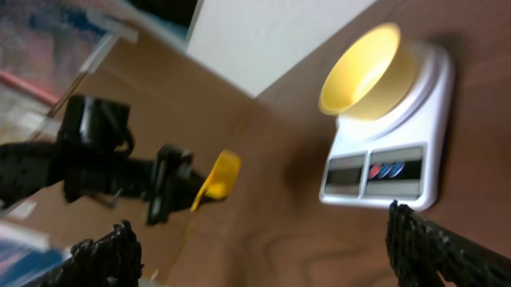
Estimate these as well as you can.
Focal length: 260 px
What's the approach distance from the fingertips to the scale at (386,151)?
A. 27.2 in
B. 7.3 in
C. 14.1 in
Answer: B. 7.3 in
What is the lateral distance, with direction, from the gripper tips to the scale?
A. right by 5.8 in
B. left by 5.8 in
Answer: A. right by 5.8 in
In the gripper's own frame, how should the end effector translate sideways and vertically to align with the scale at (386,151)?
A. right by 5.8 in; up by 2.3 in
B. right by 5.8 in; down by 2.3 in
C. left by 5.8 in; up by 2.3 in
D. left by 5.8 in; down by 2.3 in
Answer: B. right by 5.8 in; down by 2.3 in
